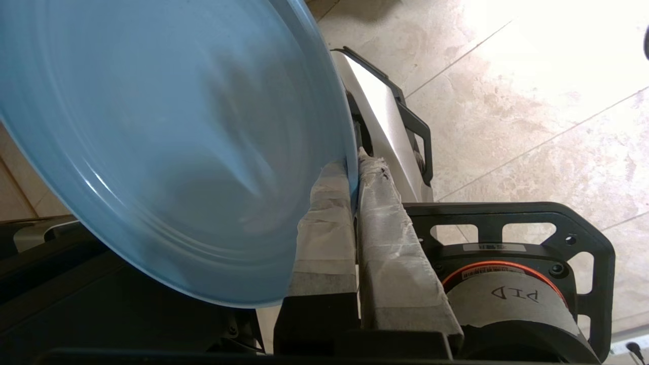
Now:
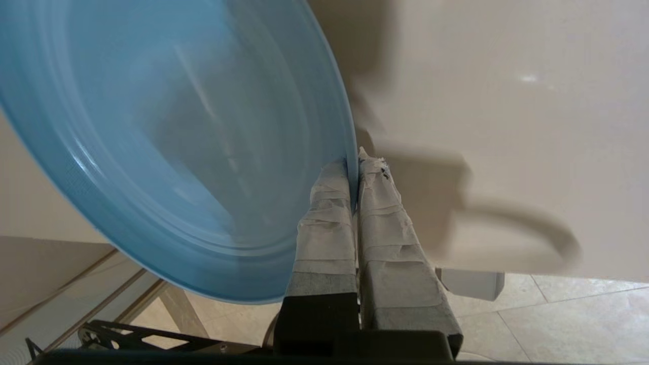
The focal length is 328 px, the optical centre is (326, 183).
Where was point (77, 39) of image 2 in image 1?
out of view
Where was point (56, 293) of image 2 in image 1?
out of view
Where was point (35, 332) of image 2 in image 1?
out of view
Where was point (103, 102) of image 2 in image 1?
out of view
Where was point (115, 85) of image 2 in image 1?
out of view
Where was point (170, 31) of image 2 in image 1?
out of view
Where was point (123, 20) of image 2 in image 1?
out of view
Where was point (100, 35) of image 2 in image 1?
out of view
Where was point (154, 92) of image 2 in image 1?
out of view
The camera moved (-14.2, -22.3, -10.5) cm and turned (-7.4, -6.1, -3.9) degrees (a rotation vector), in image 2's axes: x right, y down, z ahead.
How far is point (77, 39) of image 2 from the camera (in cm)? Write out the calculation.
Match in image 1: out of view, so can't triangulate
Depth ~ 17.5 cm
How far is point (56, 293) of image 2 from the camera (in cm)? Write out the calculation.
Match in image 1: out of view, so can't triangulate
Depth ~ 145.9 cm
